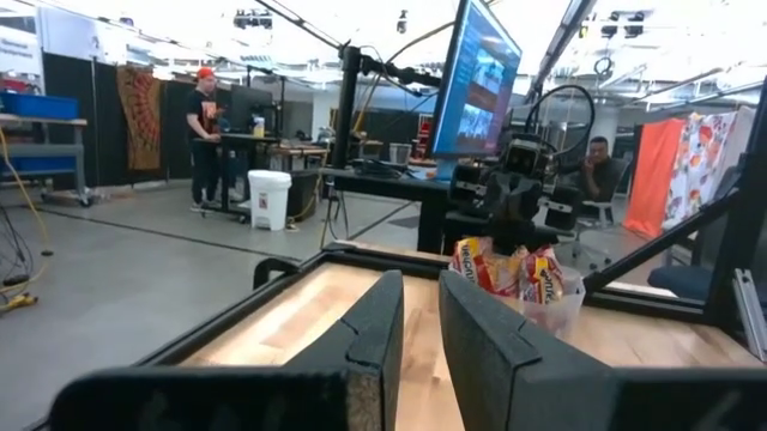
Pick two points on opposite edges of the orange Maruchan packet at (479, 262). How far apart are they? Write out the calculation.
Actual span ≈ 10.3 cm
Opposite edges: (453, 255), (519, 273)
Apparent span = sqrt((519 - 453)^2 + (273 - 255)^2) = 68 px
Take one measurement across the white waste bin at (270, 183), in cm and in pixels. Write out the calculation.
Actual span ≈ 39.1 cm
Opposite edges: (251, 200), (287, 200)
Apparent span = 287 - 251 = 36 px
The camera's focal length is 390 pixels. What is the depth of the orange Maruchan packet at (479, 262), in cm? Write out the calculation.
Depth = focal length * actual span / apparent span = 390 * 10.3 / 68 = 59.1 cm
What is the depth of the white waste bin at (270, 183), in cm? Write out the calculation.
Depth = focal length * actual span / apparent span = 390 * 39.1 / 36 = 423.6 cm
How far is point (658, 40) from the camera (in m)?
4.593
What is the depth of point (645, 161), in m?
5.186
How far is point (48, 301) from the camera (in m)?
2.225
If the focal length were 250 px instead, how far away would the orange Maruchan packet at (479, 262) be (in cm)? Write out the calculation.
Depth = focal length * actual span / apparent span = 250 * 10.3 / 68 = 37.9 cm
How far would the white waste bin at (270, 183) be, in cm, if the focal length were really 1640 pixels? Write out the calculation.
Depth = focal length * actual span / apparent span = 1640 * 39.1 / 36 = 1781.2 cm
